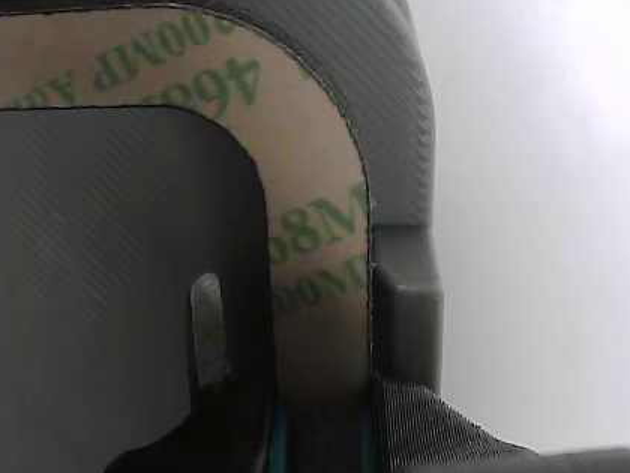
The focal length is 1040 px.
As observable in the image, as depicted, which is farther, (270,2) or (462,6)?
(462,6)

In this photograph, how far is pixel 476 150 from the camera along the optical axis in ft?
0.64

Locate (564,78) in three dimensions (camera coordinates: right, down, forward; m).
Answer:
(0.046, -0.029, 0.188)

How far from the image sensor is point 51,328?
151mm

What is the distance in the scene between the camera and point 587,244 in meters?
0.20

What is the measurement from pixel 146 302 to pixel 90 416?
0.02 m

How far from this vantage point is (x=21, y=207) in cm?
14.4

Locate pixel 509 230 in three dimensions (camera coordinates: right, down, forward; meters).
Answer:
(0.038, -0.001, 0.199)

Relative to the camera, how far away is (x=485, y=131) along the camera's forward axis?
0.19 m

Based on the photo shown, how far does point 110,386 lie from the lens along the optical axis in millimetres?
154

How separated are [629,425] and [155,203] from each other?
0.407 ft

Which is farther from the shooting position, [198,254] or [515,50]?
[515,50]

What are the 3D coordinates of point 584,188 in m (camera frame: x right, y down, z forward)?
(0.052, -0.009, 0.195)

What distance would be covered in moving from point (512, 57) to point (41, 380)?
0.10m

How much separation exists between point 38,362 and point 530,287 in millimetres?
100

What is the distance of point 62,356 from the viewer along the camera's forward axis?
0.15 metres

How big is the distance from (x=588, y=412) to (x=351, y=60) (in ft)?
0.37

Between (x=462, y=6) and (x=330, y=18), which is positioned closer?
(x=330, y=18)

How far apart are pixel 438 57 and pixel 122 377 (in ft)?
0.27

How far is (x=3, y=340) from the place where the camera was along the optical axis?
0.15 m

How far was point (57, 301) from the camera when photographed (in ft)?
0.49
